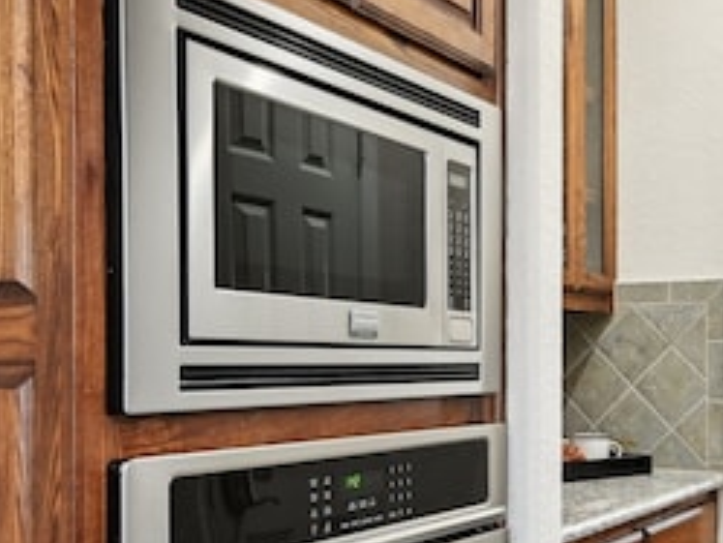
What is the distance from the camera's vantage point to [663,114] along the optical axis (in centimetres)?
310

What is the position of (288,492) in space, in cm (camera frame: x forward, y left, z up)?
(114, 8, -25)

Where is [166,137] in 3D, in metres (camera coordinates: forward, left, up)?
(1.03, 0.18, 0.12)

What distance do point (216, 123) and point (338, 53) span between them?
0.25m

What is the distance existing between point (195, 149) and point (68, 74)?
0.45ft

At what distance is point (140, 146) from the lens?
101 cm

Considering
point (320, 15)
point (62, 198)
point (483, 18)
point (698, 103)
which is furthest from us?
point (698, 103)

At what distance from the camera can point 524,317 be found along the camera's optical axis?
1.63 meters

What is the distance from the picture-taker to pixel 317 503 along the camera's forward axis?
3.88ft

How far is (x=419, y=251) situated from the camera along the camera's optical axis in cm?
141

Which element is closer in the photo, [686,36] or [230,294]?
[230,294]

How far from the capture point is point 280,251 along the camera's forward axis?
1.17 m

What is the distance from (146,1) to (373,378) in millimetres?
528

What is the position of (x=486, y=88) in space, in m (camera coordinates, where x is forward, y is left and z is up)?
(1.64, -0.20, 0.28)

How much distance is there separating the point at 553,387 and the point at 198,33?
2.91 feet

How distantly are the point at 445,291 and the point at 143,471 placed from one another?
0.60m

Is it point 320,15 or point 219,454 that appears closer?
point 219,454

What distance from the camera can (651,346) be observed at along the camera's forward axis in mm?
3002

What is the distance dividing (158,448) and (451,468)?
532mm

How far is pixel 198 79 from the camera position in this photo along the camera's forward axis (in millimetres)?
1069

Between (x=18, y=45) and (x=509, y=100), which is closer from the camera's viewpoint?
(x=18, y=45)

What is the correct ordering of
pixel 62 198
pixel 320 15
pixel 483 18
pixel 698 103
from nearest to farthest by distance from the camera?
pixel 62 198
pixel 320 15
pixel 483 18
pixel 698 103

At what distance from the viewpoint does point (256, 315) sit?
1.12 meters
